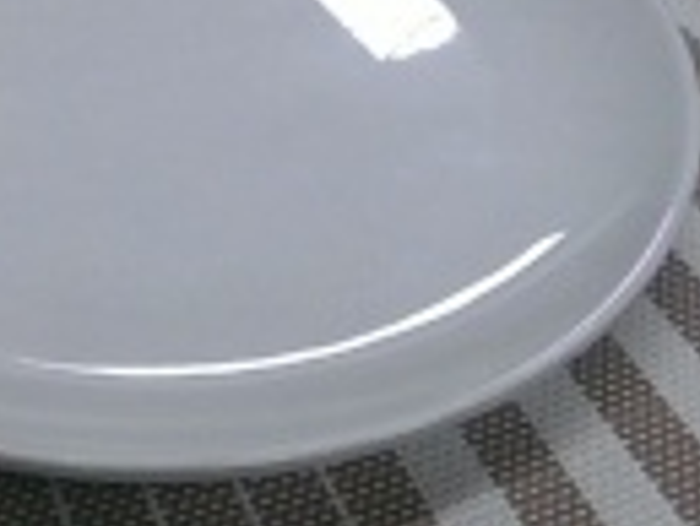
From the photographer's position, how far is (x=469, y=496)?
0.593ft

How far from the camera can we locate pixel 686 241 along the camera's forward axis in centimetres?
22.4

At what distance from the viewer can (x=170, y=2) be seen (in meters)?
0.247

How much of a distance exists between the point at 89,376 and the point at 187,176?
5.1cm

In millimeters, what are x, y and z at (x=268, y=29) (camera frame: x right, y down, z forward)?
(-18, -49, 244)

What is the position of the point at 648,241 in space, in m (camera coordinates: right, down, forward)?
(0.046, -0.004, 0.196)

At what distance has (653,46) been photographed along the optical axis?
0.234 meters

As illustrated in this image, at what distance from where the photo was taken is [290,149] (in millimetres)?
220

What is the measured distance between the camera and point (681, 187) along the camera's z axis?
0.673ft

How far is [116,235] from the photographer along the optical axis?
19.9cm

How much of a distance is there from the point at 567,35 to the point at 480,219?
54 millimetres

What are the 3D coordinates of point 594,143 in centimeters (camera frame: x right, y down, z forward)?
(4.3, -2.2, 22.3)

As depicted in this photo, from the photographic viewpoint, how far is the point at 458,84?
0.240m

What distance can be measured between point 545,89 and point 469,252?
48mm

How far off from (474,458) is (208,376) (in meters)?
0.042

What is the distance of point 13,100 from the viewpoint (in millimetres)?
219

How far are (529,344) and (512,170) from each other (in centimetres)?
5.2

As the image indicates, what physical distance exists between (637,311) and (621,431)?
26mm
